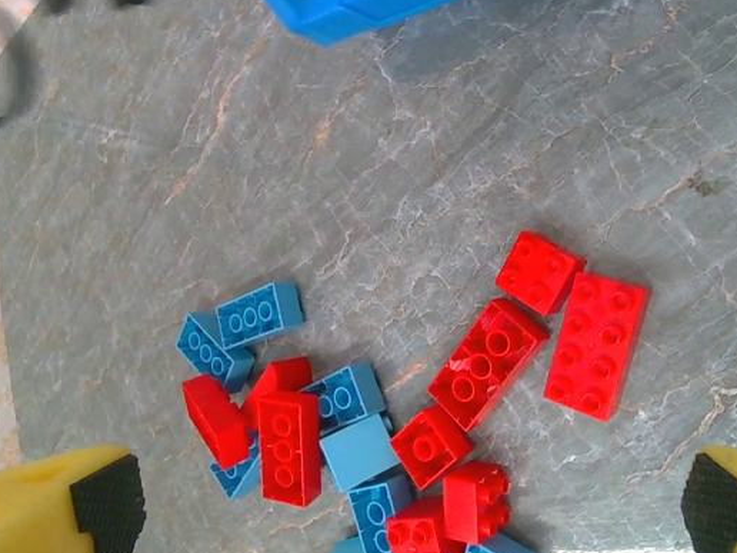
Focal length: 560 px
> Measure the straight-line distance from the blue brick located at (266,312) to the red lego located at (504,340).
Approximately 6.8 inches
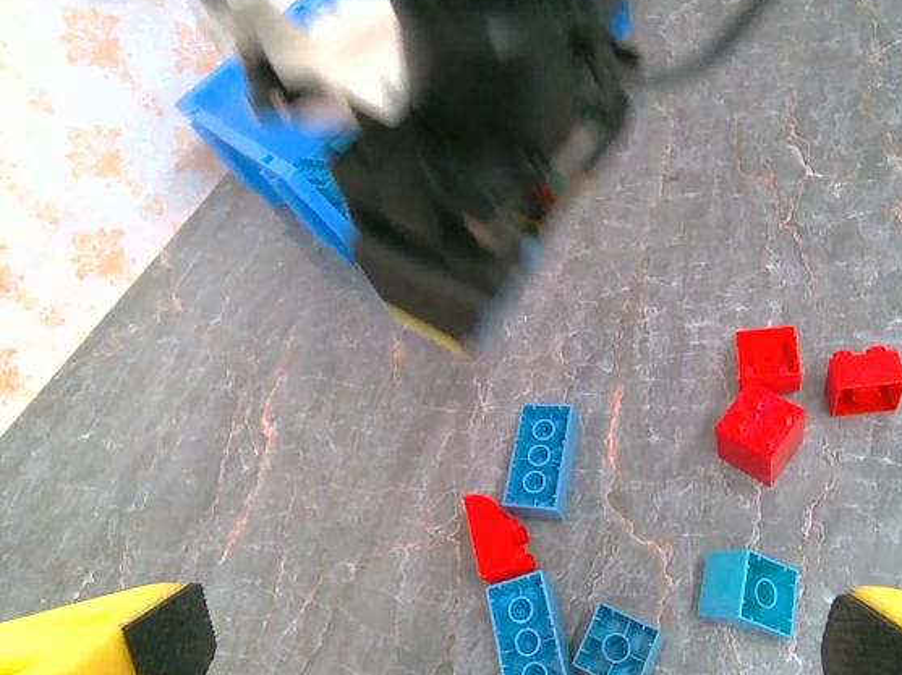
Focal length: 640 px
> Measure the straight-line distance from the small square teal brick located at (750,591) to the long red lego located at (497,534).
Approximately 5.0 inches
